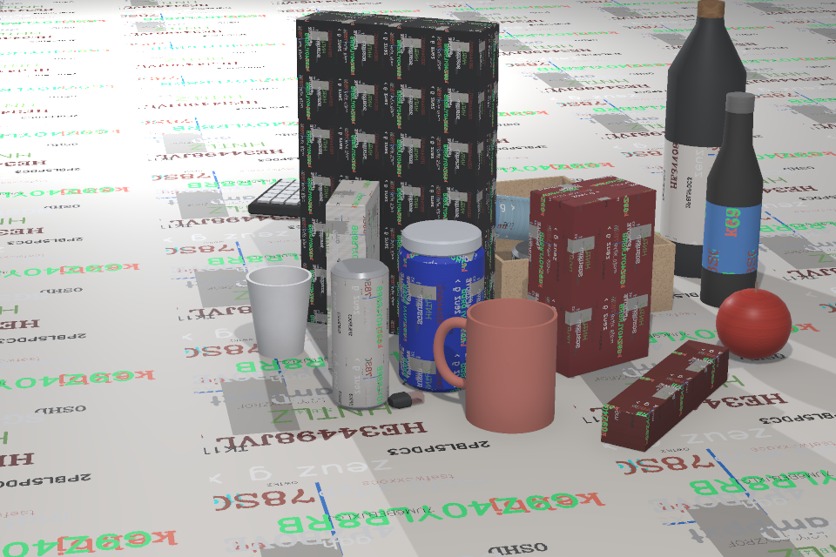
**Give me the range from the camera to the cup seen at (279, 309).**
5.3ft.

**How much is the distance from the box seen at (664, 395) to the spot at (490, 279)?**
1.0ft.

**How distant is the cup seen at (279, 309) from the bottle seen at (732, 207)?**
1.6ft.

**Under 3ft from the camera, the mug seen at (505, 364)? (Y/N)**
N.

